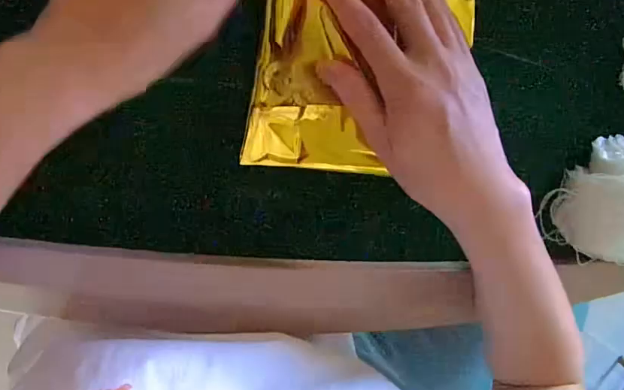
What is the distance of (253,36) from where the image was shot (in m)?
0.240

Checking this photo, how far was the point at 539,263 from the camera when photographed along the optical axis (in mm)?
272

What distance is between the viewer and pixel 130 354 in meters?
0.229

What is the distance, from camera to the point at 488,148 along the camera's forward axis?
0.241 meters

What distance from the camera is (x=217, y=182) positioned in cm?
25.6

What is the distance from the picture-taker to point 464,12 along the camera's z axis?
262mm

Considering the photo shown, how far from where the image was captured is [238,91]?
0.806ft

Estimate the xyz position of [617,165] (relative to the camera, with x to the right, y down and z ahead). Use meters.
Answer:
(0.261, -0.021, 0.326)

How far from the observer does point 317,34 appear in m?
0.243

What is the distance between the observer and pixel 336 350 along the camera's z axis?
11.76 inches
